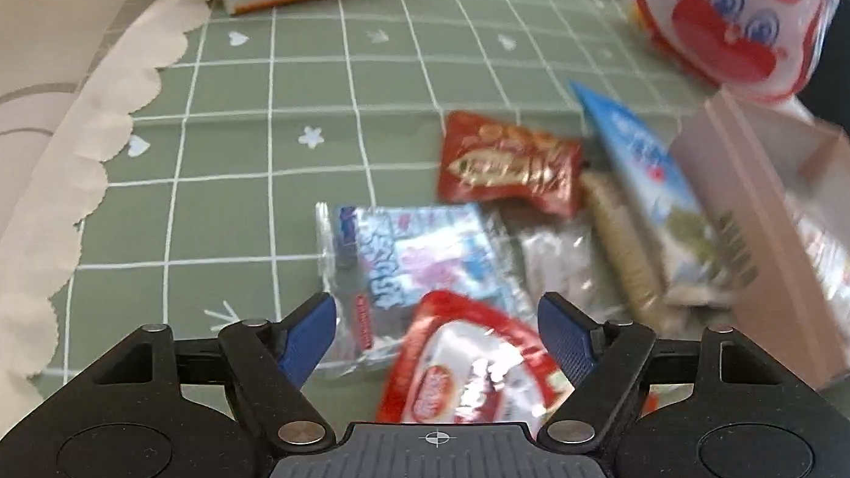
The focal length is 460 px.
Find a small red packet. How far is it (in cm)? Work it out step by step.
Location: (508, 165)
Opposite edges: (441, 155), (581, 172)
Apparent size = √((581 − 441)² + (172 − 155)²) = 141 px
Actual size ≈ 7.7 cm
Depth = focal length × actual size / apparent size = 460 × 7.7 / 141 = 25.1 cm
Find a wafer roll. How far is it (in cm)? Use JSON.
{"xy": [618, 239], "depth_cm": 21.9}
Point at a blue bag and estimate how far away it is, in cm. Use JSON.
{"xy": [654, 177], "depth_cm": 23.0}
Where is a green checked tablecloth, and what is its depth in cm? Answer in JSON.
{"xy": [312, 43], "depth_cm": 28.9}
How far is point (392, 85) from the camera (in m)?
0.278
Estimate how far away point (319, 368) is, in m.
0.169
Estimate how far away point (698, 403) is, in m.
0.061
